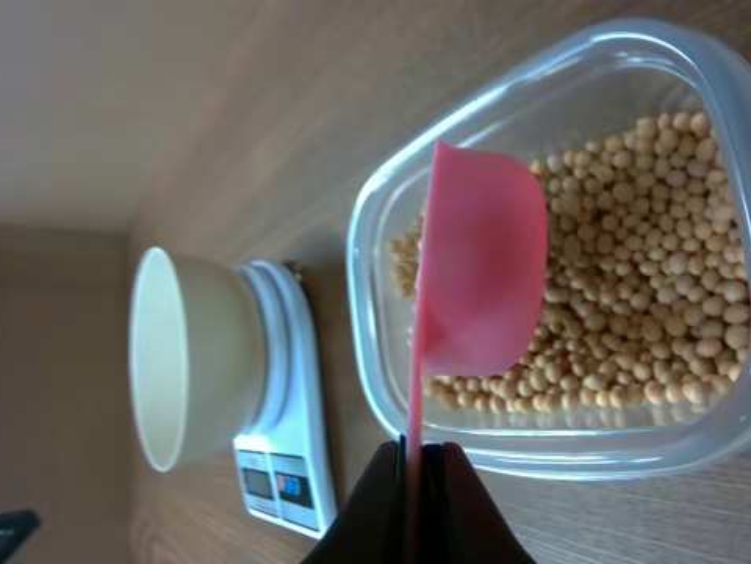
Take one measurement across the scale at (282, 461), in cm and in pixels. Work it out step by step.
Physical size ≈ 21.4 cm
Opposite edges: (259, 261), (291, 529)
Apparent size = √((291 - 259)² + (529 - 261)²) = 270 px
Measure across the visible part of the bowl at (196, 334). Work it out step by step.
Physical size ≈ 13.9 cm
Opposite edges: (194, 259), (200, 458)
Apparent size = √((200 - 194)² + (458 - 259)²) = 199 px
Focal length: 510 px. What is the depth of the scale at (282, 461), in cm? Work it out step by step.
Depth = focal length × physical size / apparent size = 510 × 21.4 / 270 = 40.4 cm
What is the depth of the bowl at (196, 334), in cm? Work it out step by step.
Depth = focal length × physical size / apparent size = 510 × 13.9 / 199 = 35.6 cm
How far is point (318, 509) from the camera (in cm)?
36.0
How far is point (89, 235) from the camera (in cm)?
103.6
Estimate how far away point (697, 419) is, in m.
0.118
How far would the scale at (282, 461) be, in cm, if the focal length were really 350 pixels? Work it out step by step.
Depth = focal length × physical size / apparent size = 350 × 21.4 / 270 = 27.7 cm
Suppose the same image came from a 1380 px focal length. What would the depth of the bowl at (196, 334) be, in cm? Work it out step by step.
Depth = focal length × physical size / apparent size = 1380 × 13.9 / 199 = 96.4 cm
